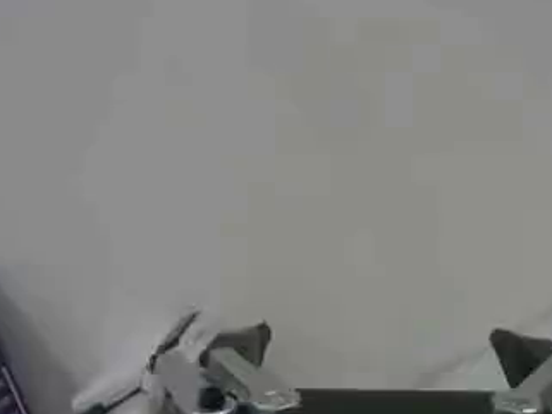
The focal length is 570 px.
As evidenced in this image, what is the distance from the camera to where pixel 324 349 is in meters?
0.73

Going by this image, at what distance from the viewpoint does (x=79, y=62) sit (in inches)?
27.85

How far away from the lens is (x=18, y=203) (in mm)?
770

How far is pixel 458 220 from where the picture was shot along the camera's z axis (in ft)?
2.14

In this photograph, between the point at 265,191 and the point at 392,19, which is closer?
the point at 392,19

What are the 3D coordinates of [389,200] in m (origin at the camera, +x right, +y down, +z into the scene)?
(0.137, -0.008, 0.664)

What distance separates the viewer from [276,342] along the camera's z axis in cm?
74.2

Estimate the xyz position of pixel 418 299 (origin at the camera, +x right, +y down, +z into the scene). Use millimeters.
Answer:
(178, 115, 688)

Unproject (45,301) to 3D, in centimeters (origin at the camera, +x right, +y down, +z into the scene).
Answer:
(-29.8, 12.4, 79.5)

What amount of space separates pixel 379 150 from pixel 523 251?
0.693 feet

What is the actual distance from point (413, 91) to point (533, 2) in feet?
0.52

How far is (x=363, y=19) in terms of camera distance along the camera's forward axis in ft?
2.03

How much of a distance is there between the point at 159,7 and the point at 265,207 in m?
0.26

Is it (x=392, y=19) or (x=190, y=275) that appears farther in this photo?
(x=190, y=275)

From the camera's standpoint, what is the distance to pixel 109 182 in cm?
73.7

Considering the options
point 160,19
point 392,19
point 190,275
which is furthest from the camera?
point 190,275

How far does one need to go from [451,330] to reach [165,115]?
0.44m

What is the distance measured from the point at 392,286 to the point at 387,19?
0.32m

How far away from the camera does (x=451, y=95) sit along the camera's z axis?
618 millimetres

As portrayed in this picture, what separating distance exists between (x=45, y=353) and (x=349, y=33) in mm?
582

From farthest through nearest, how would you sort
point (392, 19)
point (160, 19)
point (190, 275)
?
1. point (190, 275)
2. point (160, 19)
3. point (392, 19)

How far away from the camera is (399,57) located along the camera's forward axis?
62.1 centimetres

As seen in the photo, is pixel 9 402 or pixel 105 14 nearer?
pixel 105 14
